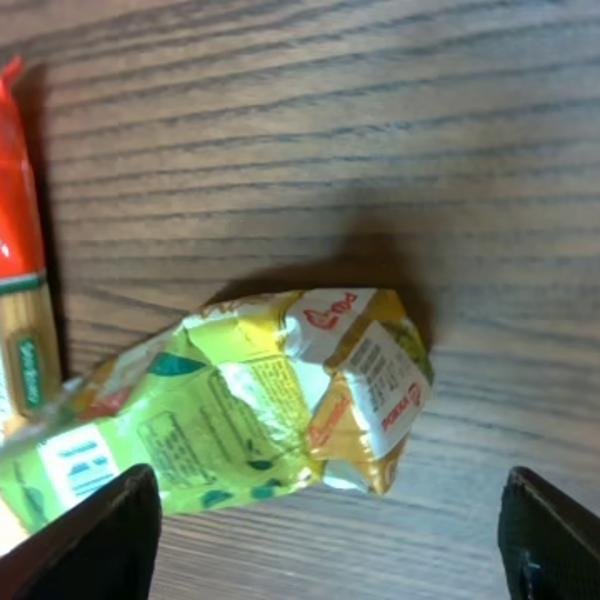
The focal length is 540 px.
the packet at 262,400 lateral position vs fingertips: Left 1.5 centimeters.
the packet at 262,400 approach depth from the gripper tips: 3.5 centimeters.
